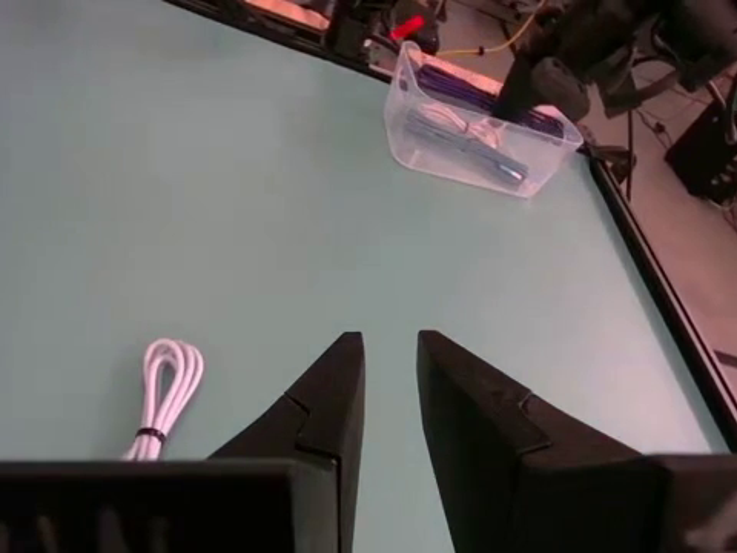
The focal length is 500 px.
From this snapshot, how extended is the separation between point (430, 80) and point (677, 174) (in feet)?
10.846

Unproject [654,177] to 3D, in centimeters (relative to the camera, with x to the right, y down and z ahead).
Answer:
(176.2, -61.0, 308.8)

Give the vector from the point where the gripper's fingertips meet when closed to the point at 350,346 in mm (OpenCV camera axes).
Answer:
(-11, -4, -13)

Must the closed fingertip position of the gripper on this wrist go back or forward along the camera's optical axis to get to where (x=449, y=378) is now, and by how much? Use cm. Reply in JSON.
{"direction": "back", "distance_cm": 2.4}

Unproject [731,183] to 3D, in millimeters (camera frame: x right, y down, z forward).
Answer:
(2237, -572, 3094)

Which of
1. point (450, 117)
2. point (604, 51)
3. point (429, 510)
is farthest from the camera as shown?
point (450, 117)

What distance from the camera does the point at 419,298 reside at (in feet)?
1.302

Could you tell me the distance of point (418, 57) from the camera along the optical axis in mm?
573

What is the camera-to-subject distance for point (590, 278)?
19.82 inches

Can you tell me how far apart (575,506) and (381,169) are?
1.563 feet

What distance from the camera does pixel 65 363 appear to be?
0.863ft

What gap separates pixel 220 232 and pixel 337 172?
149 millimetres

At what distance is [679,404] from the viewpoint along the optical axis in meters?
0.420

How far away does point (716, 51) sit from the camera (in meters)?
0.396

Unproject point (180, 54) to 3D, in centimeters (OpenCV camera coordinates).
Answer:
(-20.3, -24.0, 52.6)

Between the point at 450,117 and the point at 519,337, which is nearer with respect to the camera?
the point at 519,337

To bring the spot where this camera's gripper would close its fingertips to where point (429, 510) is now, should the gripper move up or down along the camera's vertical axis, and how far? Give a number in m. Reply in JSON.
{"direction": "down", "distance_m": 0.115}

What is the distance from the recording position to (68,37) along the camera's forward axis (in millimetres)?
474

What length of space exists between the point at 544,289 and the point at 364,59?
15.05 inches

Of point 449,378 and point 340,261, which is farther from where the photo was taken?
point 340,261

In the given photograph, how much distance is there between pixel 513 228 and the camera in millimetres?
519

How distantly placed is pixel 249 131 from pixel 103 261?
0.696ft

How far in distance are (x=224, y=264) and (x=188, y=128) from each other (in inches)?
6.56

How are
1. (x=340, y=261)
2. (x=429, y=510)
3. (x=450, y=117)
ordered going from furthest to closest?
(x=450, y=117) > (x=340, y=261) > (x=429, y=510)

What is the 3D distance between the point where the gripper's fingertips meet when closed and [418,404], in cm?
22.9

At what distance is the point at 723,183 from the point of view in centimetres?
308.7

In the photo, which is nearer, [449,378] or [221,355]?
[449,378]
